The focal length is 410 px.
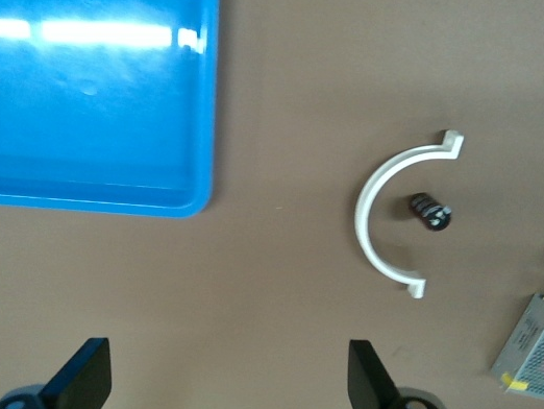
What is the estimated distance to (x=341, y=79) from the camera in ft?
1.41

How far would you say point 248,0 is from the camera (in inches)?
15.82

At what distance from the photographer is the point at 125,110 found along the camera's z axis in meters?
0.43

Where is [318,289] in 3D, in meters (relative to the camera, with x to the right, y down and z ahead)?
(0.058, 0.107, 0.511)

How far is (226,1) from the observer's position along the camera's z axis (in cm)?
40.1

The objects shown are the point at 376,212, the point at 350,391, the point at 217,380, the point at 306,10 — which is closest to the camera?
the point at 350,391

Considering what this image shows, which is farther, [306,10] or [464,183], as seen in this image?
[464,183]

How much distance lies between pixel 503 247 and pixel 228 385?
1.316 feet

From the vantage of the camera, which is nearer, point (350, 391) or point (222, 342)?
point (350, 391)

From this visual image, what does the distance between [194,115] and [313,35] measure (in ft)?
0.49

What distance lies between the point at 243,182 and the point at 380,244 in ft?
0.60

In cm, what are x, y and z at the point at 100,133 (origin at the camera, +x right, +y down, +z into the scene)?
(-19.0, -7.9, 43.9)

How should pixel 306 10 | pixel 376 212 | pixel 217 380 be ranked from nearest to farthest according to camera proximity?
pixel 306 10
pixel 376 212
pixel 217 380

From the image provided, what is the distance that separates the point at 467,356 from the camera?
1.814ft

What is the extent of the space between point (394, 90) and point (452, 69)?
0.06m

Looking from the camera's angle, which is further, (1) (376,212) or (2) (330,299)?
(2) (330,299)

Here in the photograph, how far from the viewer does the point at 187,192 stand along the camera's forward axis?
455mm

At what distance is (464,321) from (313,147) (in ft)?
1.01

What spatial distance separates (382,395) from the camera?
0.12 meters

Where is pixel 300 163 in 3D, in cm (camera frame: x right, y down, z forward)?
(3.2, -4.6, 45.7)

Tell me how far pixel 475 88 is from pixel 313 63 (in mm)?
175

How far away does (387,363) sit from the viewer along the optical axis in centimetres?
55.3

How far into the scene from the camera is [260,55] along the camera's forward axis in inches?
16.49
